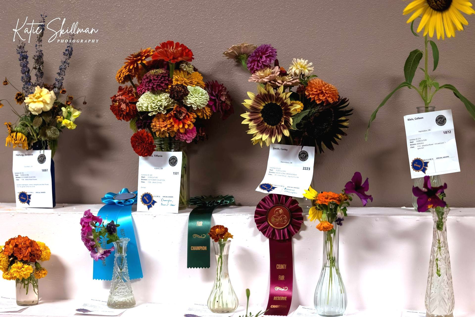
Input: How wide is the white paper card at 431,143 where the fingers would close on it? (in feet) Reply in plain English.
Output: 0.3 feet wide.
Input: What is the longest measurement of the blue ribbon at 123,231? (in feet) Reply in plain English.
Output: Around 0.7 feet, longest side.
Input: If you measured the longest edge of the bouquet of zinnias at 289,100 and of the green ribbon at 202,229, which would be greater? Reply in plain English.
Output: Going with the bouquet of zinnias.
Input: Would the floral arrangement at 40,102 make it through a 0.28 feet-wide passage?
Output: No.
